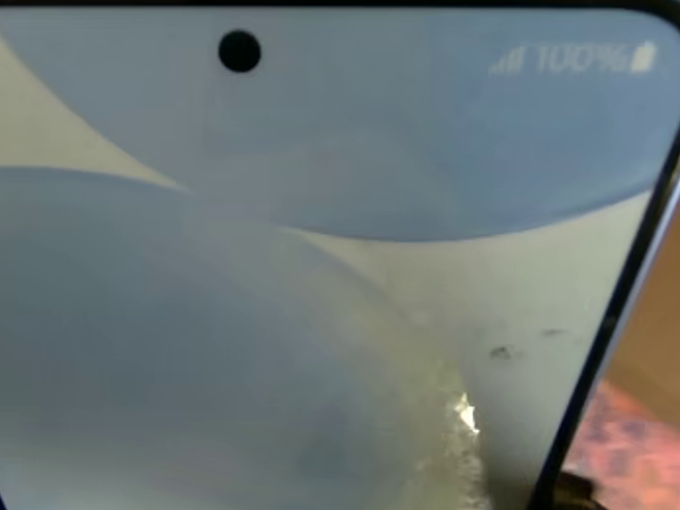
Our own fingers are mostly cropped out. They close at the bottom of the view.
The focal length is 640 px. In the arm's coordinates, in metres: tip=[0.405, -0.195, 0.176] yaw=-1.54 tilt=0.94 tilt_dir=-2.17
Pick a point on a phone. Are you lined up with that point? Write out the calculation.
Phone: at (262, 194)
Spot straight below the gripper: (265, 499)
Gap right in the picture ≈ 0.010 m
Gap up in the picture ≈ 0.053 m
Picture right, in the arm's axes = (cos(yaw), sin(yaw)) = (cos(-1.54), sin(-1.54)) = (0.031, -1.000)
Picture up, in the arm's axes = (-sin(yaw), cos(yaw)) = (1.000, 0.031)
Move = gap right * picture right + gap up * picture up = 0.010 * (0.031, -1.000) + 0.053 * (1.000, 0.031) = (0.053, -0.008) m
Goal = tip + move = (0.405, -0.195) + (0.053, -0.008) = (0.458, -0.203) m
Length of the move = sqrt(0.053^2 + (-0.008)^2) = 0.054 m
Lined up (within 0.02 m)? 0.054 >= 0.02, so no
